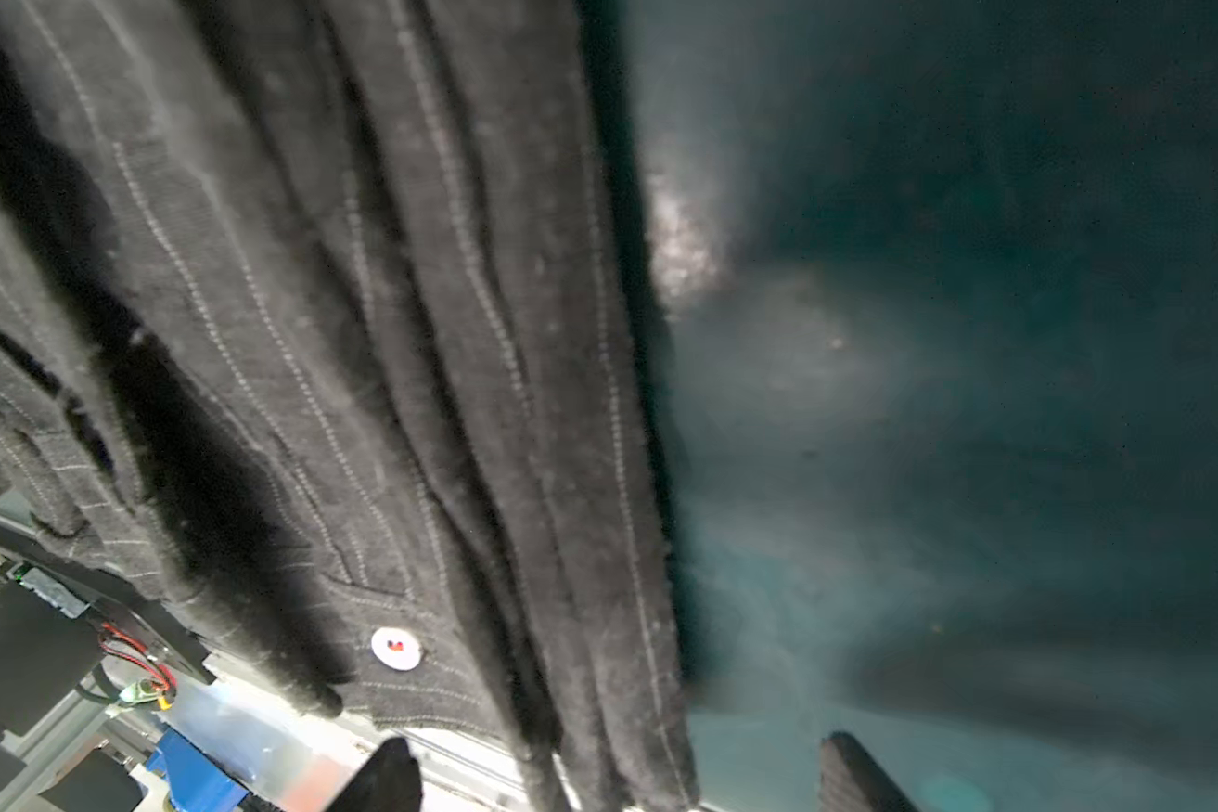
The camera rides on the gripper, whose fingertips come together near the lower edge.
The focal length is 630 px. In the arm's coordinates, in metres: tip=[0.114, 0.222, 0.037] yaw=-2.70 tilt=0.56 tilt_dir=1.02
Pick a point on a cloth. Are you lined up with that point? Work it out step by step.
Cloth: at (89, 52)
Spot straight below the gripper: (624, 703)
Gap right in the picture ≈ -0.072 m
Gap up in the picture ≈ 0.081 m
Picture right, in the arm's axes = (cos(yaw), sin(yaw)) = (cos(-2.70), sin(-2.70)) = (-0.904, -0.427)
Picture up, in the arm's axes = (-sin(yaw), cos(yaw)) = (0.427, -0.904)
Move = gap right × picture right + gap up × picture up = -0.072 × (-0.904, -0.427) + 0.081 × (0.427, -0.904) = (0.100, -0.042) m
New position = tip + move = (0.114, 0.222) + (0.100, -0.042) = (0.214, 0.180) m
Distance to move = √(0.100² + (-0.042)²) = 0.108 m
Lined up (within 0.02 m)? 0.108 ≥ 0.02, so no
